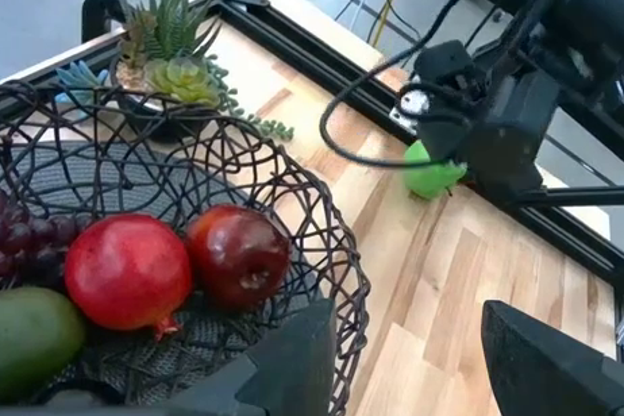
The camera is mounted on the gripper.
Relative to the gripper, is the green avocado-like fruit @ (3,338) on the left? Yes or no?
Yes
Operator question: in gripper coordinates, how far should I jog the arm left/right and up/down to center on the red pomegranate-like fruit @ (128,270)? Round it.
It's 17 cm to the left and 6 cm down.
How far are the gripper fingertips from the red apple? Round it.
25 cm, roughly.
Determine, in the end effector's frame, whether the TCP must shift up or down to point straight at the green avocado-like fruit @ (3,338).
For pointing at the green avocado-like fruit @ (3,338), the required vertical shift in the end effector's frame is down.
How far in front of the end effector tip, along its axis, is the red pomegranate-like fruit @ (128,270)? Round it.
About 17 cm.
